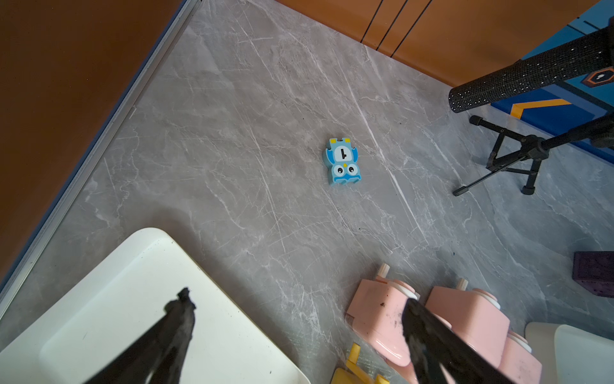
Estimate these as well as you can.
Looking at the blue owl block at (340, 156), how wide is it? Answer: About 2.1 inches across.
